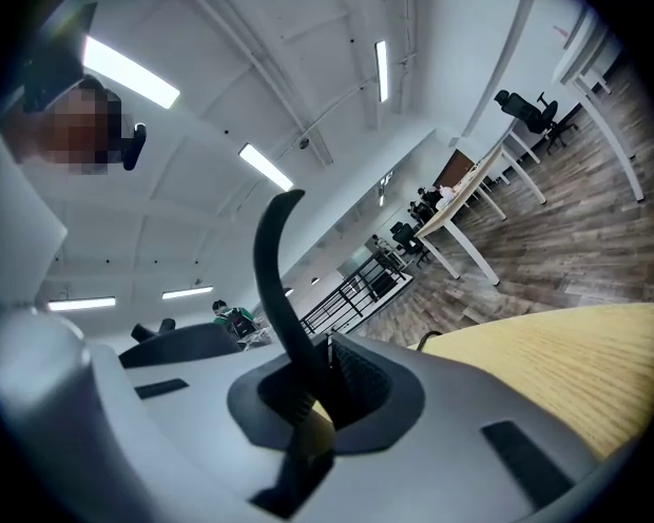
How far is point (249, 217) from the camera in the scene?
12.716ft

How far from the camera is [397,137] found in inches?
132.37

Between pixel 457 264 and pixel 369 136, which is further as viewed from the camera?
pixel 369 136

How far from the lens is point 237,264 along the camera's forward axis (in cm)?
485.3

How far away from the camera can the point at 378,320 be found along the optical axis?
9.567 feet

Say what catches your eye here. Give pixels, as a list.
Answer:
- thin curved handle [275, 275]

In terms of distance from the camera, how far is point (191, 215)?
8.855 ft

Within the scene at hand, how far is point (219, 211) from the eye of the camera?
3215mm

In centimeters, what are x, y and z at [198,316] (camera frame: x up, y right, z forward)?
(-168.7, -383.7, 389.0)

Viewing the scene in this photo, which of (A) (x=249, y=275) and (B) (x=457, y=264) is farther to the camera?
(A) (x=249, y=275)

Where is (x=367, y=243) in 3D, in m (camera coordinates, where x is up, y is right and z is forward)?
(0.601, 1.325, 5.076)

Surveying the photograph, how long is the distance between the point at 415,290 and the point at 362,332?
129.7cm

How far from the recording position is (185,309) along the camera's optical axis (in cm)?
374.1

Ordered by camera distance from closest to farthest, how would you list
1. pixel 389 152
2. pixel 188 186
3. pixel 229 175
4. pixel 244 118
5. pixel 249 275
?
1. pixel 244 118
2. pixel 188 186
3. pixel 229 175
4. pixel 389 152
5. pixel 249 275

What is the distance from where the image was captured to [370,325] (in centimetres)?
296.9

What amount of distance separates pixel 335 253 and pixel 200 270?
4.37 metres

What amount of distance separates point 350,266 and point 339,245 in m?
0.83

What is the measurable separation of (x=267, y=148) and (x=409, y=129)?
3.71 metres
